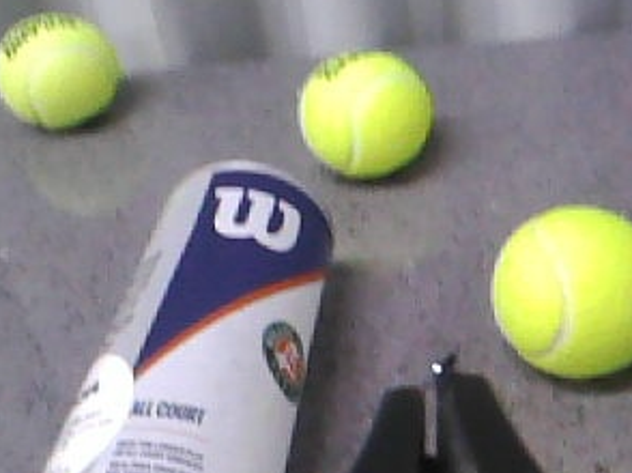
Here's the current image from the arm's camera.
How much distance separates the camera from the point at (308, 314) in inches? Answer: Looks like 15.9 inches.
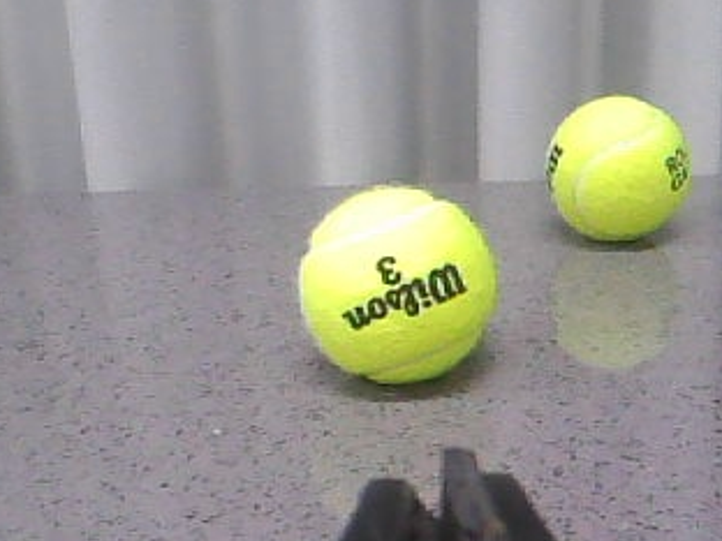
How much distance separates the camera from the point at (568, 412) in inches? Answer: Looks like 14.5 inches.
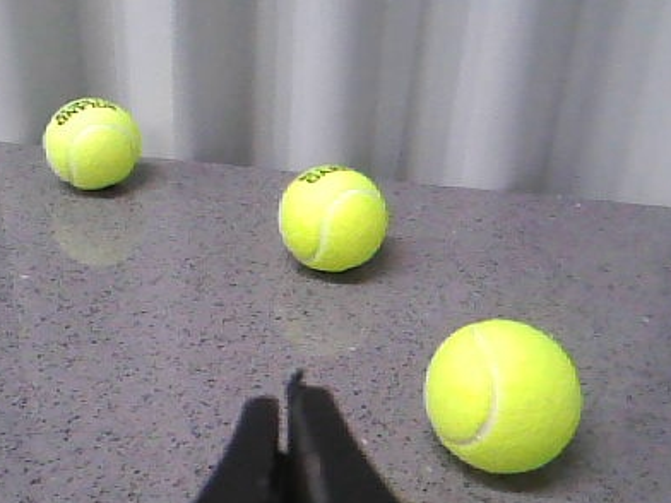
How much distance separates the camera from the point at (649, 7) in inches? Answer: Looks like 24.5 inches.
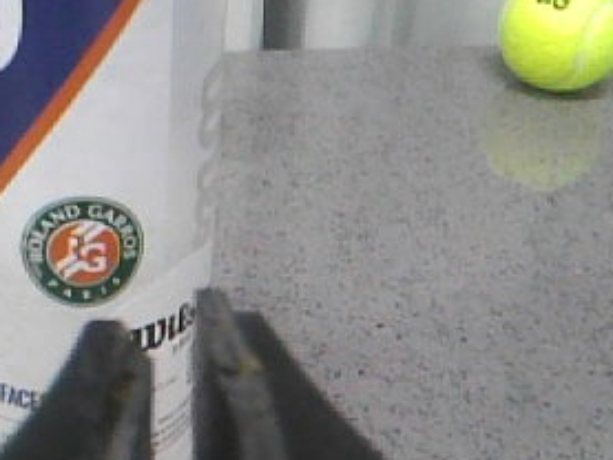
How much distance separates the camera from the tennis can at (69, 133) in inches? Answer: Looks like 9.2 inches.
